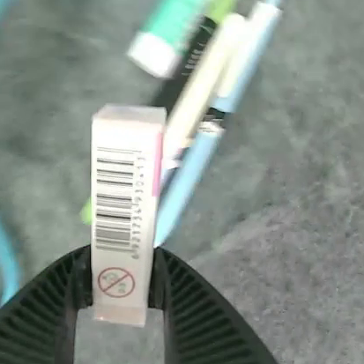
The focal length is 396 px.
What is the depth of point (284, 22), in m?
0.194
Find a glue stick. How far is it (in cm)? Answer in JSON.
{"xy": [179, 30], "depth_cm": 17.8}
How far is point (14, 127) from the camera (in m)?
0.197
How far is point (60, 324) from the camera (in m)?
0.096
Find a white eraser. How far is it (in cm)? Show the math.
Location: (123, 207)
Endpoints: (91, 211), (156, 217)
Size in the image = √((156 - 91)² + (217 - 211)²) = 65 px
Real size ≈ 1.8 cm
Distance from the camera = focal length · real size / size in the image = 396 · 1.8 / 65 = 11.0 cm
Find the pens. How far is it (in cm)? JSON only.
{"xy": [210, 101], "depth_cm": 19.5}
